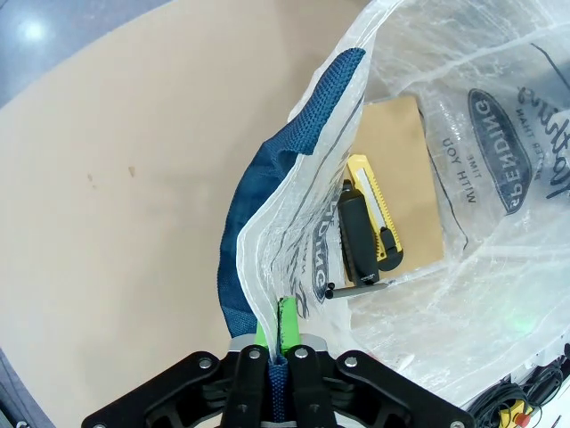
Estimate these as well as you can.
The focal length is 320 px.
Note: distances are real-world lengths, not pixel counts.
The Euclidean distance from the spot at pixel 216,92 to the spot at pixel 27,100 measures 25.9 cm.
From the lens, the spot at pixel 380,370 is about 8.8 cm away.
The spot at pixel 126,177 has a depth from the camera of 34.6 cm.
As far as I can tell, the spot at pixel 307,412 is 7.2 cm from the camera.
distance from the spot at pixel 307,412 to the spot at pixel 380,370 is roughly 2.9 cm
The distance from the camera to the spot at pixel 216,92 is 35.1 cm.
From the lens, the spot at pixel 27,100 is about 30.9 cm away.
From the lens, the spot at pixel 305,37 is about 35.8 cm away.
